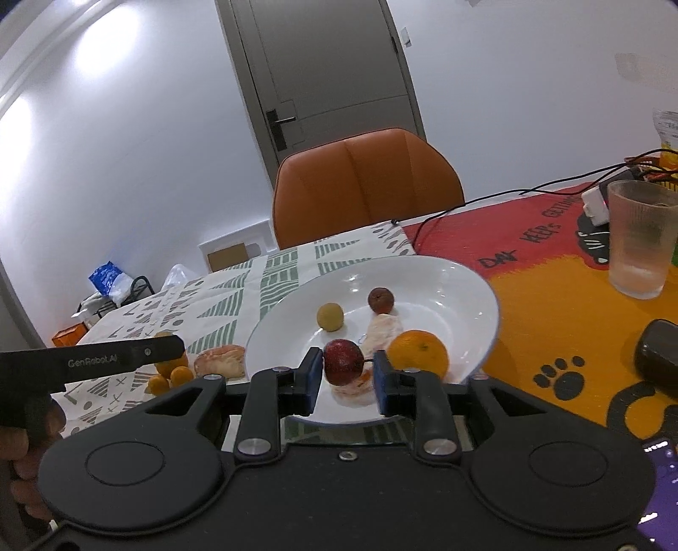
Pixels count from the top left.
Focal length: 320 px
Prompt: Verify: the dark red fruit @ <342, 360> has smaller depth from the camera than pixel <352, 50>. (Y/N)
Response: Y

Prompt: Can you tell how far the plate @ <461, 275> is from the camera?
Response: 26.5 centimeters

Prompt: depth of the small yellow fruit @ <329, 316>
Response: 29.1 centimeters

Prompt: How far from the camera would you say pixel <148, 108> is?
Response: 134.4 centimeters

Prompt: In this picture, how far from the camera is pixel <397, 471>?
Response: 5.0 centimeters

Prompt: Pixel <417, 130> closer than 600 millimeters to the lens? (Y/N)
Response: N

